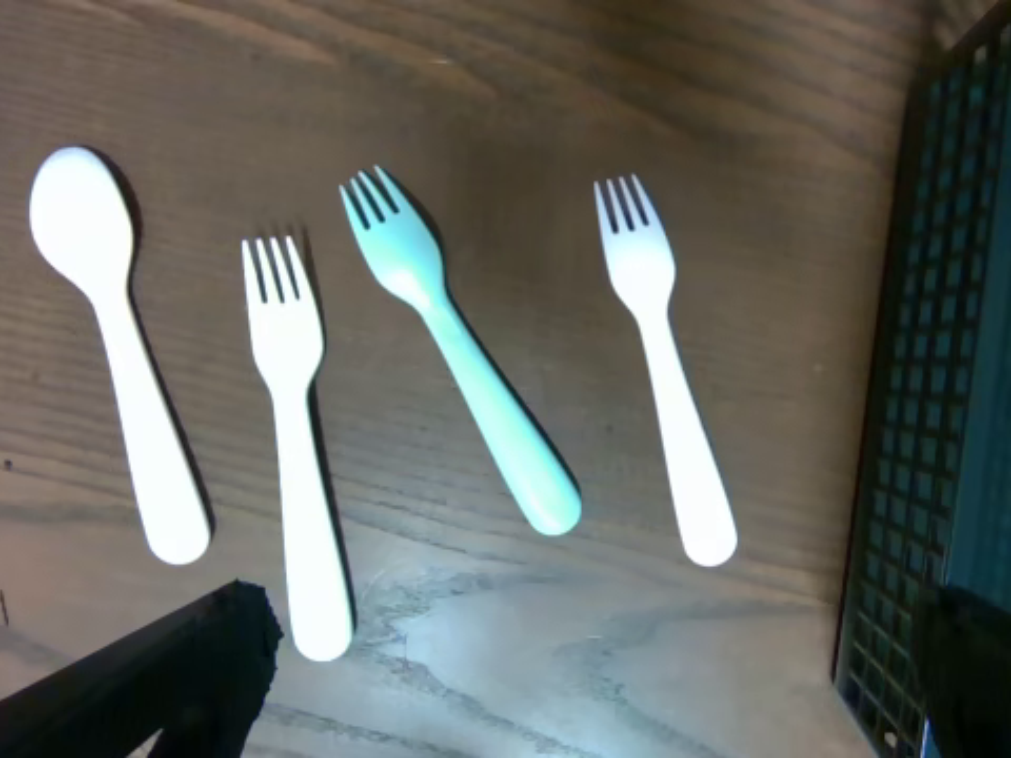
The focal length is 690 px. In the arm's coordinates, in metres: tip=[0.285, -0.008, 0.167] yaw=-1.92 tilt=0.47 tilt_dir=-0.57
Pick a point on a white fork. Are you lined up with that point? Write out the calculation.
White fork: pixel (298, 445)
Where the gripper would land: (535, 465)
Offset right in the image ≈ -0.091 m
Offset up in the image ≈ 0.007 m
Image right, in the arm's axes = (cos(yaw), sin(yaw)) = (cos(-1.92), sin(-1.92)) = (-0.342, -0.940)
Image up, in the arm's axes = (-sin(yaw), cos(yaw)) = (0.940, -0.342)
Move = offset right · image right + offset up · image up = -0.091 · (-0.342, -0.940) + 0.007 · (0.940, -0.342) = (0.038, 0.083) m
Target = tip + move = (0.285, -0.008) + (0.038, 0.083) = (0.323, 0.075) m
Distance to move = √(0.038² + 0.083²) = 0.091 m
Lined up (within 0.02 m)? 0.091 ≥ 0.02, so no
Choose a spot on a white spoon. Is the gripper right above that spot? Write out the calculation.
White spoon: pixel (114, 348)
Where the gripper would land: (535, 465)
Offset right in the image ≈ -0.158 m
Offset up in the image ≈ 0.043 m
Image right, in the arm's axes = (cos(yaw), sin(yaw)) = (cos(-1.92), sin(-1.92)) = (-0.342, -0.940)
Image up, in the arm's axes = (-sin(yaw), cos(yaw)) = (0.940, -0.342)
Move = offset right · image right + offset up · image up = -0.158 · (-0.342, -0.940) + 0.043 · (0.940, -0.342) = (0.094, 0.134) m
Target = tip + move = (0.285, -0.008) + (0.094, 0.134) = (0.379, 0.126) m
Distance to move = √(0.094² + 0.134²) = 0.164 m
Lined up (within 0.02 m)? 0.164 ≥ 0.02, so no
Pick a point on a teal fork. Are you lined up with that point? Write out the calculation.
Teal fork: pixel (460, 348)
Where the gripper would land: (535, 465)
Offset right in the image ≈ -0.030 m
Offset up in the image ≈ 0.045 m
Image right, in the arm's axes = (cos(yaw), sin(yaw)) = (cos(-1.92), sin(-1.92)) = (-0.342, -0.940)
Image up, in the arm's axes = (-sin(yaw), cos(yaw)) = (0.940, -0.342)
Move = offset right · image right + offset up · image up = -0.030 · (-0.342, -0.940) + 0.045 · (0.940, -0.342) = (0.053, 0.013) m
Target = tip + move = (0.285, -0.008) + (0.053, 0.013) = (0.338, 0.005) m
Distance to move = √(0.053² + 0.013²) = 0.055 m
Lined up (within 0.02 m)? 0.055 ≥ 0.02, so no
